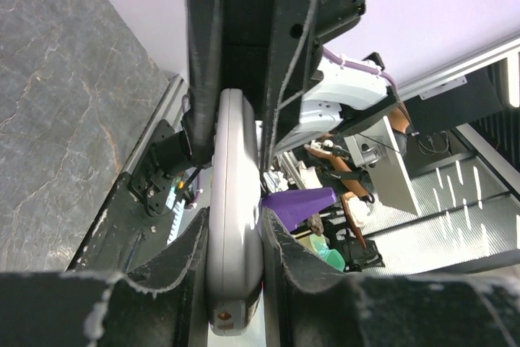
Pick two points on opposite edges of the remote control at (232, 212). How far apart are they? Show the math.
Real span ≈ 1.9 cm
Edges: (209, 211), (258, 214)
Span in pixels = √((258 − 209)² + (214 − 211)²) = 49 px
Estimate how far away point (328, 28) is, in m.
0.269
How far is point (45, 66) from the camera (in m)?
0.394
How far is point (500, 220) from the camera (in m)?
3.666
